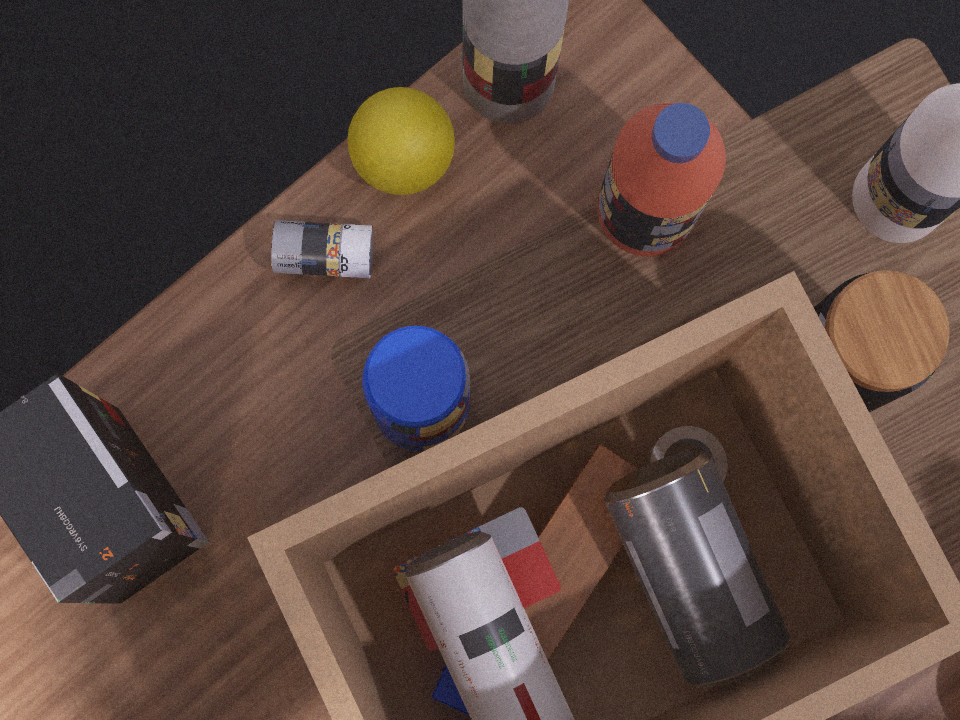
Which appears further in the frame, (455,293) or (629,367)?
(455,293)

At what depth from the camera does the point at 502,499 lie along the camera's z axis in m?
1.001

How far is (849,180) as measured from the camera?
40.84 inches

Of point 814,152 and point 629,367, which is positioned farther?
point 814,152

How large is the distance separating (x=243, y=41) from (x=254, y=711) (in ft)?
4.043

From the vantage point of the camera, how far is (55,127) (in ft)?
6.621

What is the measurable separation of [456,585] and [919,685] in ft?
1.020

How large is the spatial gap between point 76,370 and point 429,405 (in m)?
0.262

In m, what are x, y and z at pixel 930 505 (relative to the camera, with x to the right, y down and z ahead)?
(0.281, 0.091, 1.006)

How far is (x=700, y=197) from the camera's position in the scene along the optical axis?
909mm

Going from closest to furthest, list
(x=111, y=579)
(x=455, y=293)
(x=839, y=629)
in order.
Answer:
(x=111, y=579), (x=839, y=629), (x=455, y=293)

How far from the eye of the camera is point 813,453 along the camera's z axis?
34.50 inches

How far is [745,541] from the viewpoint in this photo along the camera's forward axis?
35.70 inches

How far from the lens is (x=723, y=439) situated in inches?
39.69

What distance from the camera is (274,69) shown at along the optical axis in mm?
2032

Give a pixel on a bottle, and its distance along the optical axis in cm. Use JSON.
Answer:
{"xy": [660, 178], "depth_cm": 89.2}

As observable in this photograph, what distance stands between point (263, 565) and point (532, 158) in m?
0.373

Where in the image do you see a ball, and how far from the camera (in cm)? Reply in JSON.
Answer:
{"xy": [401, 141], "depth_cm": 97.1}

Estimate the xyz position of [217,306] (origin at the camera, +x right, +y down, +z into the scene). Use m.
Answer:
(-0.166, -0.034, 1.021)
